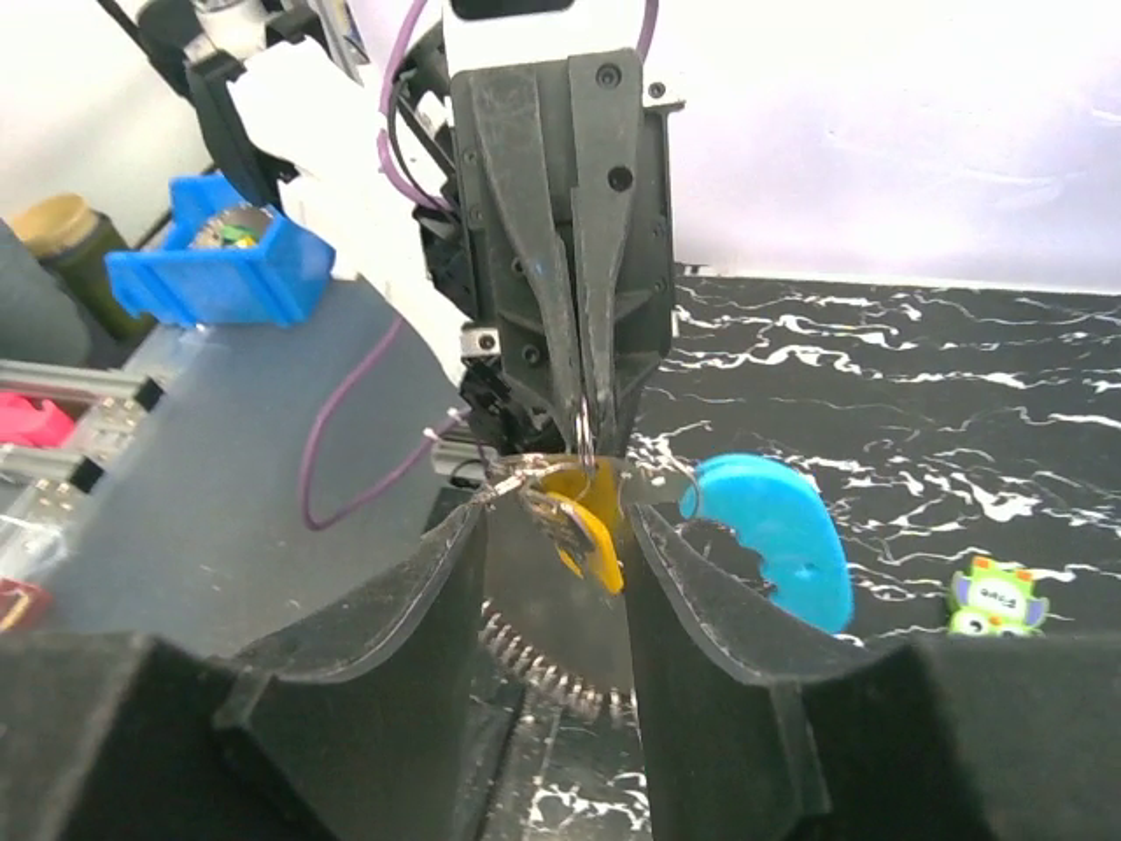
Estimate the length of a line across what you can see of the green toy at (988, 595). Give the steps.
Actual span ≈ 5.0 cm
Endpoints: (950, 595), (1032, 595)
Apparent span = 1032 − 950 = 82 px
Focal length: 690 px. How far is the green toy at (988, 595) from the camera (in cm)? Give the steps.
Depth = focal length × actual span ÷ apparent span = 690 × 5.0 ÷ 82 = 42.1 cm
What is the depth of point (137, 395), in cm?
74.1
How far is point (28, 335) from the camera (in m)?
1.24
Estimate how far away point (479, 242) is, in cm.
23.8
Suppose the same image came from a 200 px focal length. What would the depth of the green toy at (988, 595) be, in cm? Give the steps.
Depth = focal length × actual span ÷ apparent span = 200 × 5.0 ÷ 82 = 12.2 cm
